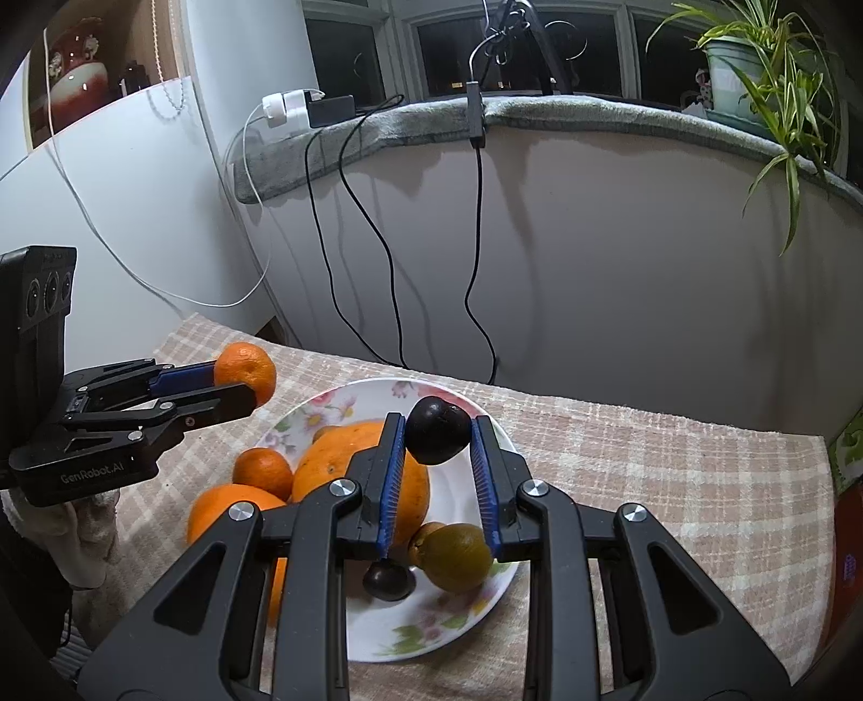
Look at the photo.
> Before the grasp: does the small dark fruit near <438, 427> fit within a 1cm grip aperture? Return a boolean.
false
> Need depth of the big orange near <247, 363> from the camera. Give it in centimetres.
15.5
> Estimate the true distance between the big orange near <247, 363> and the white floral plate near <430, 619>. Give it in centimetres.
15.7
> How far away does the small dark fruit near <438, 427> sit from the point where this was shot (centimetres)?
11.2
